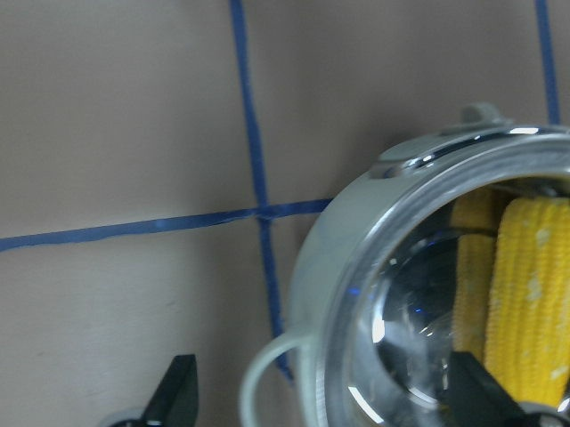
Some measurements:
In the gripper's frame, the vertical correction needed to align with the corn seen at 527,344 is 2.9 cm down.
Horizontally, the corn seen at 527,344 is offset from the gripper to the right.
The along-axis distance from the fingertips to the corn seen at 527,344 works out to 8.3 cm.
